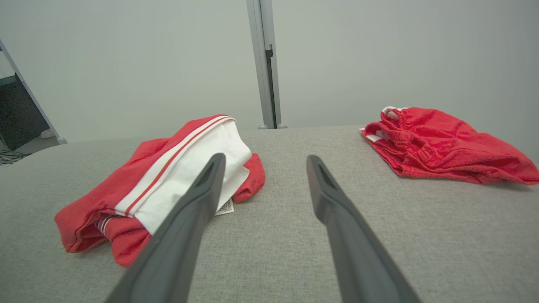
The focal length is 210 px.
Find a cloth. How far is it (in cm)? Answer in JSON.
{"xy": [122, 211], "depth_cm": 18.1}
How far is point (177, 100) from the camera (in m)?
0.725
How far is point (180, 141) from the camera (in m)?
0.225
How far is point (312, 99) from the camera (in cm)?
65.3
